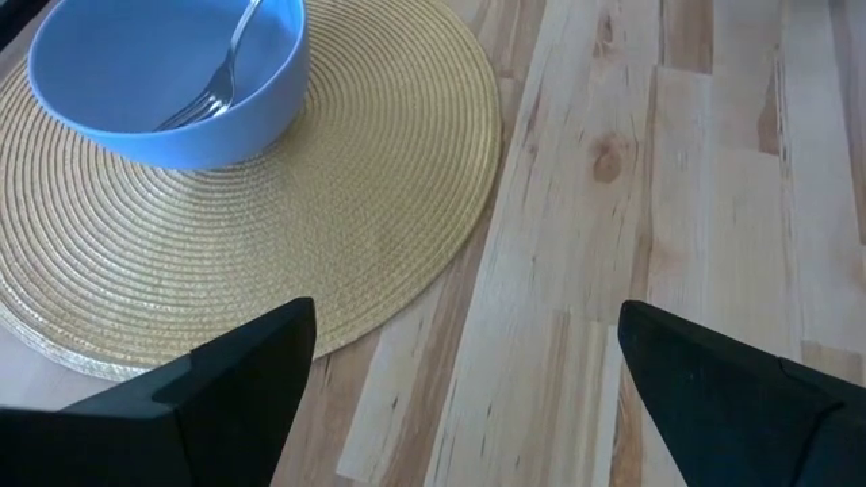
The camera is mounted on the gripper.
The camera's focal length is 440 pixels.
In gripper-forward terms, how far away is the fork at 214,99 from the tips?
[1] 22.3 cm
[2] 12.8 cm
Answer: 1
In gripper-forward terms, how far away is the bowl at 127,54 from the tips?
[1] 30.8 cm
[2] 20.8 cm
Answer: 2
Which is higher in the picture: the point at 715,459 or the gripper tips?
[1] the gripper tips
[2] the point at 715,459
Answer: 1
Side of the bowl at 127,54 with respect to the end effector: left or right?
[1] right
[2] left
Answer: 2
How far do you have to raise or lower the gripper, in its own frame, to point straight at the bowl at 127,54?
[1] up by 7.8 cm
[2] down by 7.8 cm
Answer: 1
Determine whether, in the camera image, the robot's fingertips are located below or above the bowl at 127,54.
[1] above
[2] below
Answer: 2
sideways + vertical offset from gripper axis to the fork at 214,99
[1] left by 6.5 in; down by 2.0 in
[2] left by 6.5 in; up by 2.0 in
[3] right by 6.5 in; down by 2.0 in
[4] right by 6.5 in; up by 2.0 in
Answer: 2
